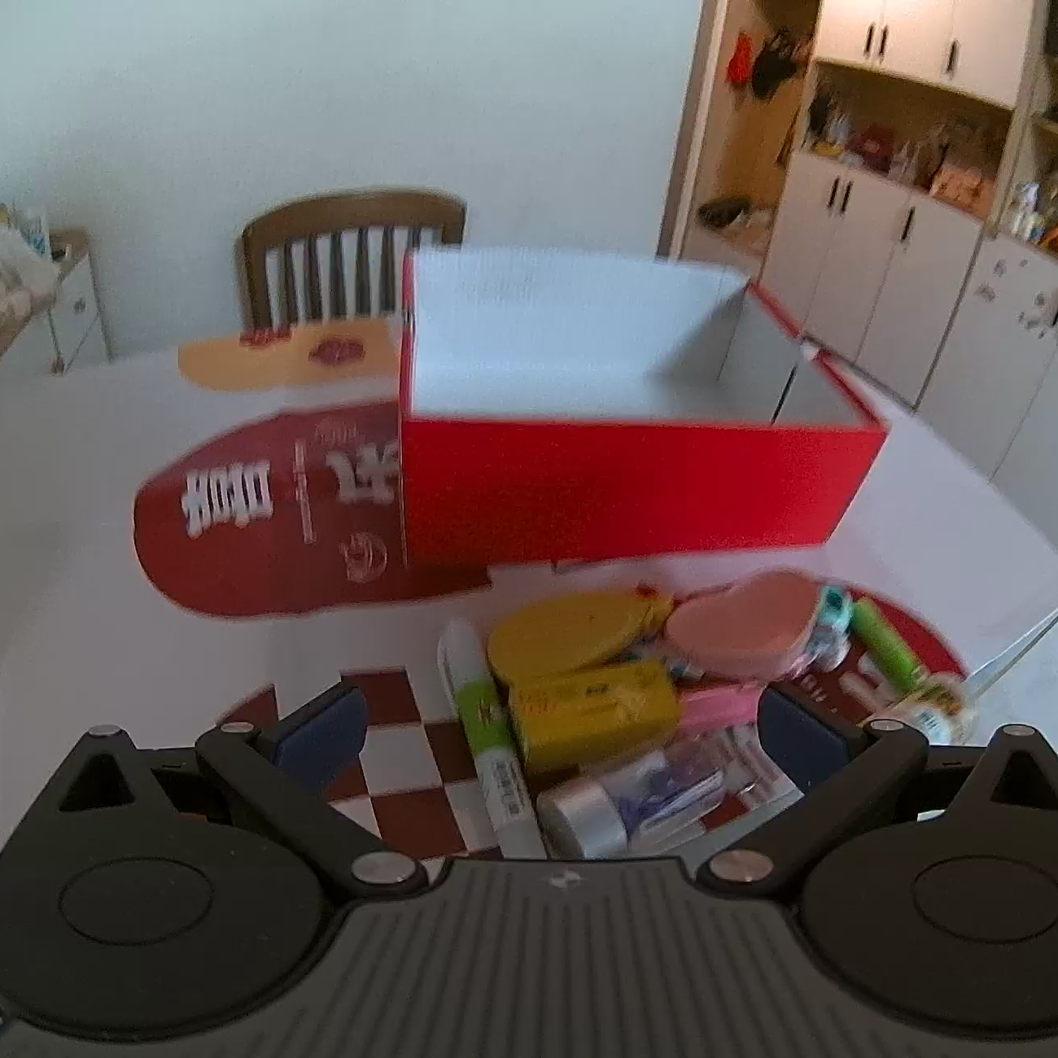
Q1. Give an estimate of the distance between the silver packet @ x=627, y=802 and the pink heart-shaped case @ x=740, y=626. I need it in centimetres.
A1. 9.3 centimetres.

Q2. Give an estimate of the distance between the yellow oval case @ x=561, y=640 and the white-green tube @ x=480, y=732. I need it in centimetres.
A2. 5.8 centimetres.

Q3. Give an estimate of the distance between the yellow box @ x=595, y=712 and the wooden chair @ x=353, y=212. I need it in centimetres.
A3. 110.4 centimetres.

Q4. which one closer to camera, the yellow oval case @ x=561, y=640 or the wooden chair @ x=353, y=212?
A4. The yellow oval case.

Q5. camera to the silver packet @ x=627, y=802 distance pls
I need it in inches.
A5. 9.1 inches.

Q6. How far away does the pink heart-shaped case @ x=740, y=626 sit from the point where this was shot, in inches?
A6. 10.5 inches.

